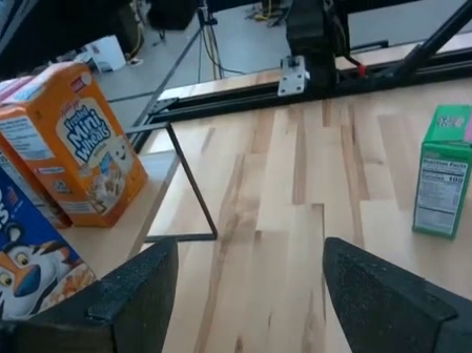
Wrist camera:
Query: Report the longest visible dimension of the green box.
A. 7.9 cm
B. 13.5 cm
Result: B. 13.5 cm
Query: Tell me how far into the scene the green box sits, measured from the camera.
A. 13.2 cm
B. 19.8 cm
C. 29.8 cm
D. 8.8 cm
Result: C. 29.8 cm
